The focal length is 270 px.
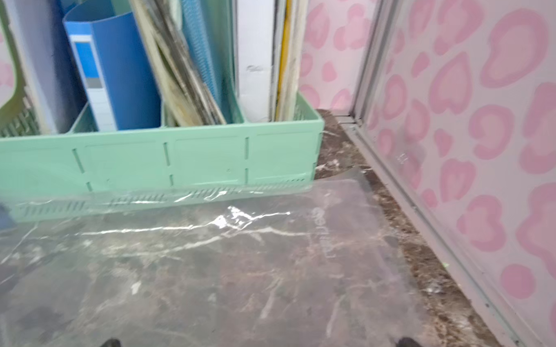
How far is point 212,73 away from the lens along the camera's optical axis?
272 millimetres

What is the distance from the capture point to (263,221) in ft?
0.98

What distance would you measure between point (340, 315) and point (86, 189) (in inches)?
10.52

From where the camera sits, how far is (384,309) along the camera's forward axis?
0.772 ft

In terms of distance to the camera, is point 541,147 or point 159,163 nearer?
point 159,163

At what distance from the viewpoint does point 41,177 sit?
0.24 metres

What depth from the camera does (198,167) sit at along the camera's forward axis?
0.939 ft

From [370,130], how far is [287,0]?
33.6 cm

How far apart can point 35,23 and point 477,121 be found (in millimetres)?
465

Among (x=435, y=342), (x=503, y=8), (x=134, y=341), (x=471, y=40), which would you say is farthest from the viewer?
(x=471, y=40)

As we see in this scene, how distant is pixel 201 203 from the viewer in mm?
312

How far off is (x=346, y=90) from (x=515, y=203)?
0.34m

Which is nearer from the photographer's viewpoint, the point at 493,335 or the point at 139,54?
the point at 493,335

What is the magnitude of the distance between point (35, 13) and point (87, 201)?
157mm

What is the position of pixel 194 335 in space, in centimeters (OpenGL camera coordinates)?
(-6.5, -11.7, -19.8)

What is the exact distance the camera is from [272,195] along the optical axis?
33.4 cm

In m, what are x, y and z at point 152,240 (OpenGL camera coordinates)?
(-0.127, -0.064, -0.263)

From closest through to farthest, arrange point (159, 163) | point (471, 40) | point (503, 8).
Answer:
point (159, 163), point (503, 8), point (471, 40)

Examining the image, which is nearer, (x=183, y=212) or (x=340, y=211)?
(x=183, y=212)

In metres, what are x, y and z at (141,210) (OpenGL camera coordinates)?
(-0.153, -0.039, -0.293)

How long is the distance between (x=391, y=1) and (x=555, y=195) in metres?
0.35

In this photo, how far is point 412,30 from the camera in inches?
18.47

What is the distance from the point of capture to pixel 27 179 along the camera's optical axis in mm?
241
